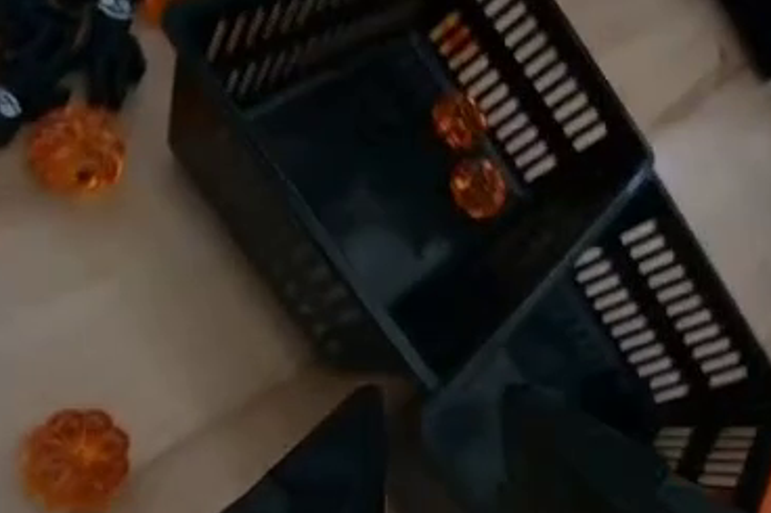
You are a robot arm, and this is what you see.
Q1. Is the black basket at <329, 45> farther left than the robot hand?
A1. Yes

Q2. Is the gripper to the right or left of the small translucent orange pumpkin trinket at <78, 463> in the image?
A2. Right

Q3. Does sliding the black basket at <329, 45> across to the small translucent orange pumpkin trinket bring it closer to the camera or take it farther from the camera?
A3. Closer

